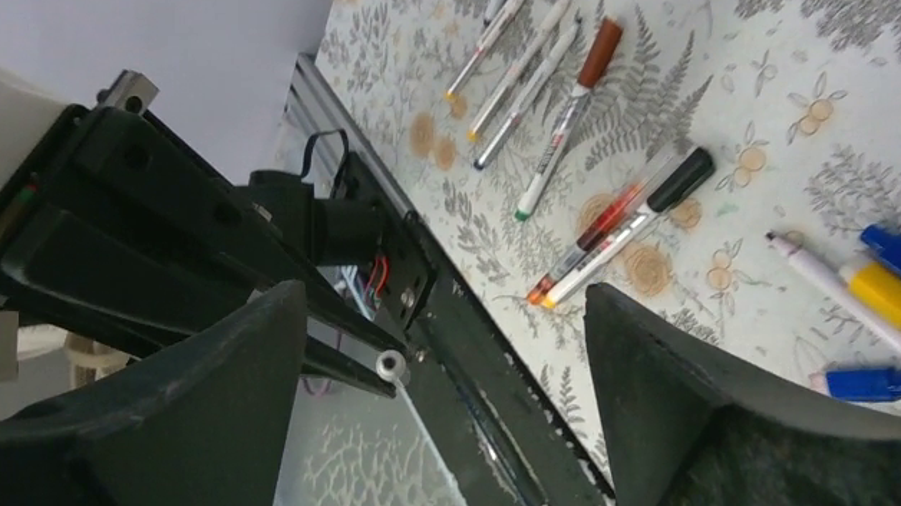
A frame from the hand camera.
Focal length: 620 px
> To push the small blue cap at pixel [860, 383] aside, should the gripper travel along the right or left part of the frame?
right
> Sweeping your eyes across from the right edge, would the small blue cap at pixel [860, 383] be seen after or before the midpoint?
before
